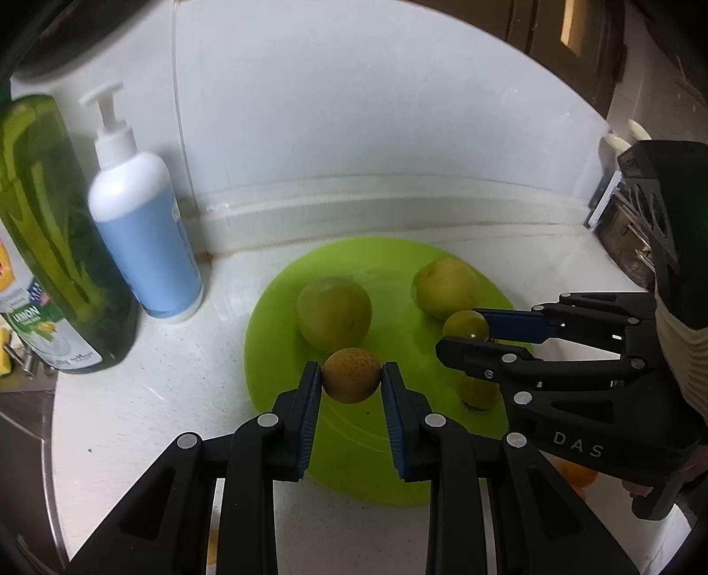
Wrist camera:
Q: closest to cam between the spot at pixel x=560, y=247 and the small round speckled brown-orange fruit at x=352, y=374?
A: The small round speckled brown-orange fruit at x=352, y=374 is closer to the camera.
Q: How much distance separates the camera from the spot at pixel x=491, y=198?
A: Around 30.8 centimeters.
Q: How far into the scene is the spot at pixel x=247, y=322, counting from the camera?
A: 20.5 centimeters from the camera.
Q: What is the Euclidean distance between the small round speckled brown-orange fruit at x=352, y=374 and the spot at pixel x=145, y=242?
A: They're about 14.4 centimeters apart.
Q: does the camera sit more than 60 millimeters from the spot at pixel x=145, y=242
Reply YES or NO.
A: YES
